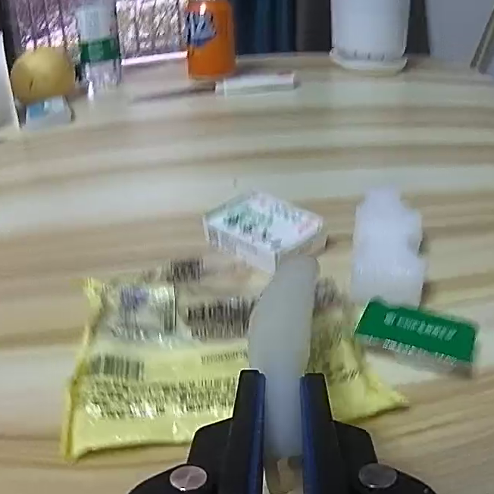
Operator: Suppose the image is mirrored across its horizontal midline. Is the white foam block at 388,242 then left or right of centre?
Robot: right
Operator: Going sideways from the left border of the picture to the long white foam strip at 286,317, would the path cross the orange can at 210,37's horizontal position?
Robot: yes
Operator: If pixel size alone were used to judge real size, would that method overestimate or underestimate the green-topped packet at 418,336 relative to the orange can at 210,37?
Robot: overestimate
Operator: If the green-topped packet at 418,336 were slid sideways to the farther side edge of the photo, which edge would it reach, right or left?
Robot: left
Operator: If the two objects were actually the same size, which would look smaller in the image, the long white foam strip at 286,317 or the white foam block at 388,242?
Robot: the white foam block
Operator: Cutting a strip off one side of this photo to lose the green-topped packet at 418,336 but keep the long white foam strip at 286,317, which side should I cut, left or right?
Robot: right
